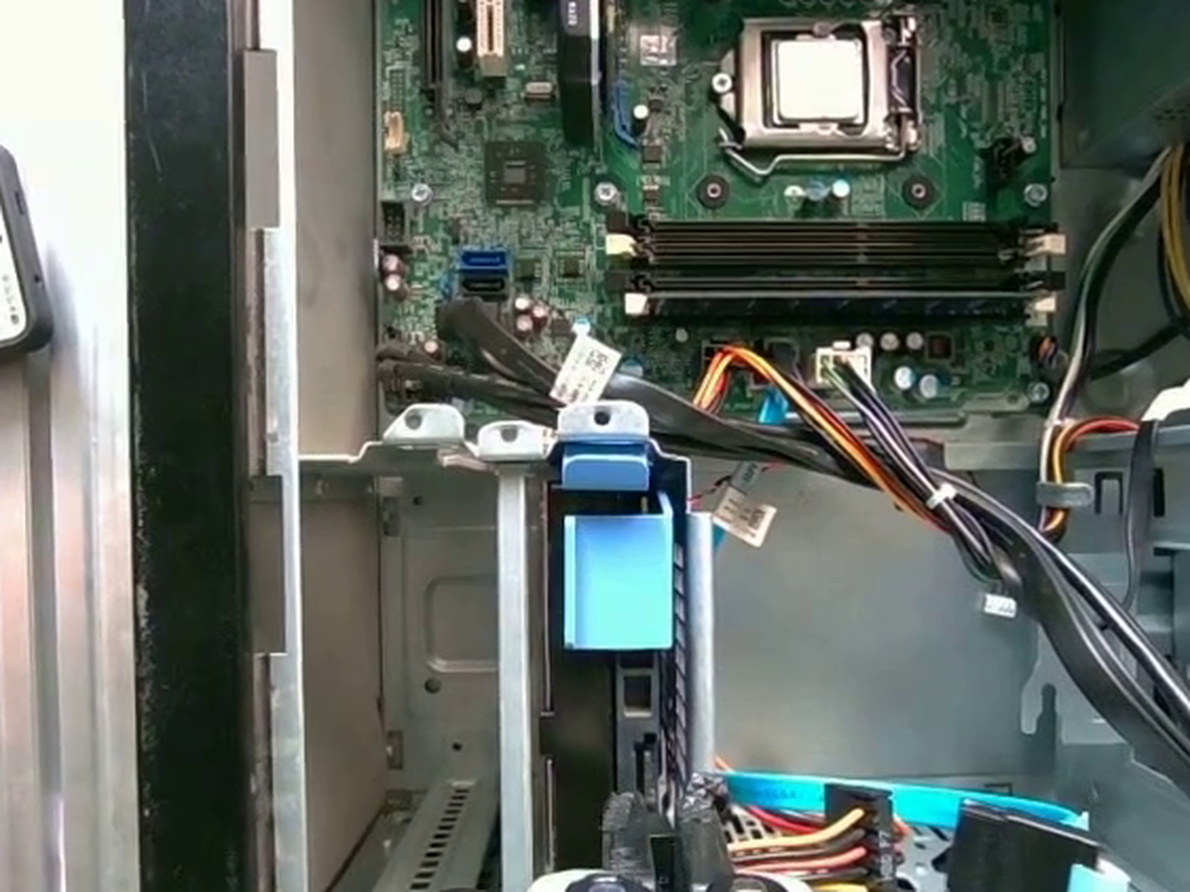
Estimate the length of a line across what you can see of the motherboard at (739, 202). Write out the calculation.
True span ≈ 24.1 cm
Edges: (379, 202), (1049, 202)
Span in the image = 1049 - 379 = 670 px
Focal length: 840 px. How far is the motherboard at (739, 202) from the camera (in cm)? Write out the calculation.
Distance from the camera = focal length · true span / span in the image = 840 · 24.1 / 670 = 30.2 cm
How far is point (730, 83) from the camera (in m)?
0.298
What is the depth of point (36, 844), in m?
0.316
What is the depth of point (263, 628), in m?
0.147
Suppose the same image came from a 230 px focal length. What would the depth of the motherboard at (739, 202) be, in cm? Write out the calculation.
Distance from the camera = focal length · true span / span in the image = 230 · 24.1 / 670 = 8.3 cm
